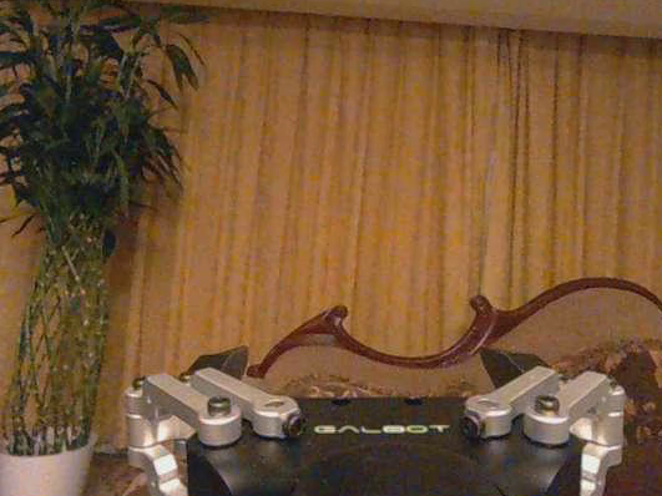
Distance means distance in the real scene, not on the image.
Please compute the straight-line distance between point (601, 226) and point (412, 61).
Answer: 1.30 m
Please compute the straight-line distance between point (232, 214) and point (466, 141).
Answer: 1.25 m
Please compute the straight-line distance between point (16, 448) and point (431, 70).
Answer: 2.44 m
Looking at this photo, what's the depth of point (431, 70)?
Answer: 2.52 m
